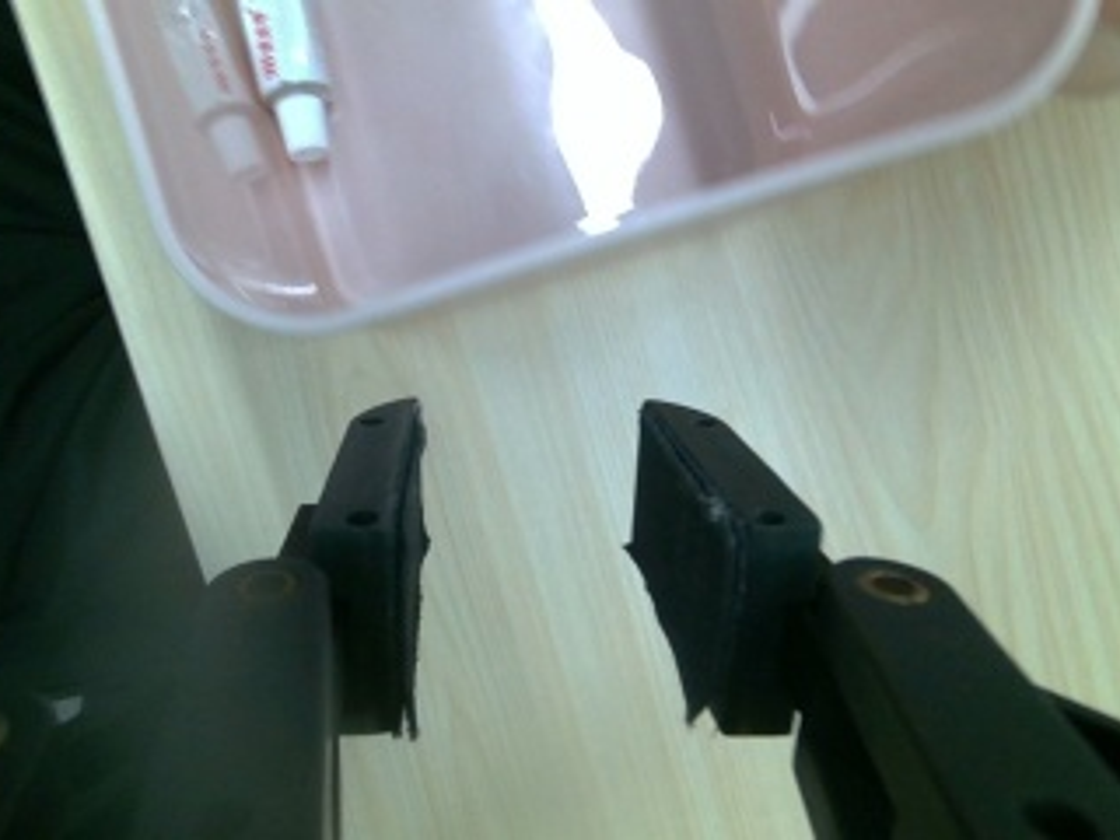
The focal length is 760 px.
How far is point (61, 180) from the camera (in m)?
0.317
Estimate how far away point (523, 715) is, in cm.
26.4
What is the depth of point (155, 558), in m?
0.314
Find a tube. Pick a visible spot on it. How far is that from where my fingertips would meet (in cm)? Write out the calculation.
Where the fingertips would meet: at (524, 463), depth ≈ 11.2 cm
Tube: at (288, 61), depth ≈ 24.3 cm
Ahead = object depth − fingertip depth = 24.3 − 11.2 = 13.1 cm
Right of the fingertips ≈ -6.5 cm
Down from the fingertips ≈ -12.1 cm
Distance = √(ahead² + right² + down²) = √(13.1² + (-6.5)² + (-12.1)²) = 19.0 cm
